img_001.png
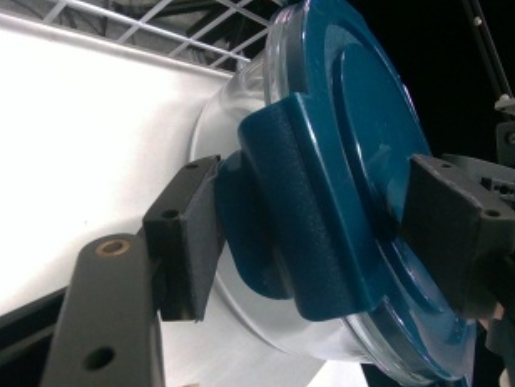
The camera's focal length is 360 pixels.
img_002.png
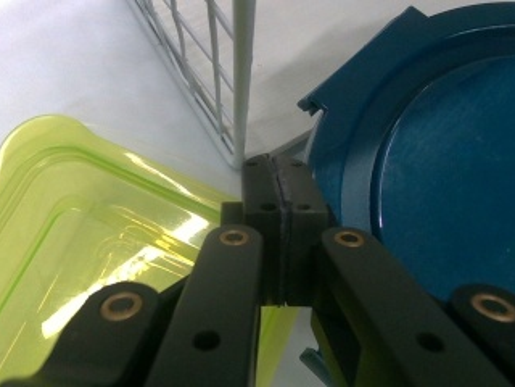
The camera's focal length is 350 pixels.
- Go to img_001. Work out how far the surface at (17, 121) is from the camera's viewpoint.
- ~103 millimeters
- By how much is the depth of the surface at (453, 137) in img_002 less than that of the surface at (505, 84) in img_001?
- 933 millimeters
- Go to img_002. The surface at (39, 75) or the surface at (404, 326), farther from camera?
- the surface at (39, 75)
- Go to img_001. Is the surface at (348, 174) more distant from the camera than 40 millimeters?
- yes
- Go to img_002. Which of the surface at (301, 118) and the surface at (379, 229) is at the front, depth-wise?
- the surface at (379, 229)
